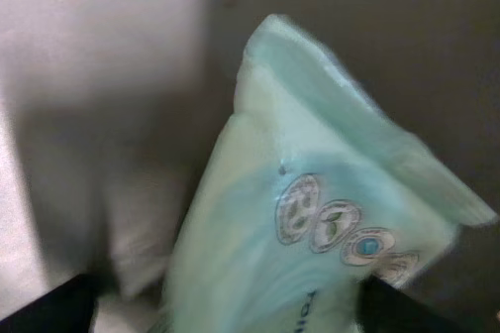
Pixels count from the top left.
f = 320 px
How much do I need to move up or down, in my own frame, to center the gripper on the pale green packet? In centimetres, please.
up by 3.3 centimetres
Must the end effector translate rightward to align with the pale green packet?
yes
